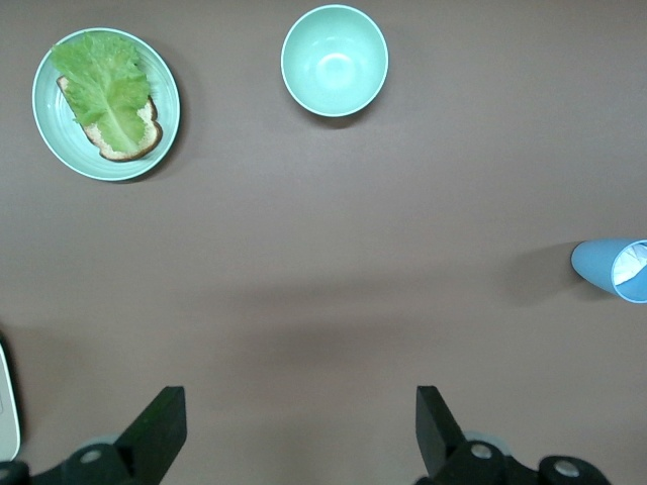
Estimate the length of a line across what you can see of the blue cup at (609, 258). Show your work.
Physical size ≈ 7.2 cm
Opposite edges: (609, 238), (609, 291)
Apparent size = 291 − 238 = 53 px
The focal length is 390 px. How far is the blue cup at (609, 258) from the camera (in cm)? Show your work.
Distance = focal length × physical size / apparent size = 390 × 7.2 / 53 = 53.0 cm
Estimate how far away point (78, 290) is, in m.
0.593
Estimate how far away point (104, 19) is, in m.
0.541
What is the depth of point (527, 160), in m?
0.561
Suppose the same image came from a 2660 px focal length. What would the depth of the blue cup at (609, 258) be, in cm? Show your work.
Distance = focal length × physical size / apparent size = 2660 × 7.2 / 53 = 361.4 cm
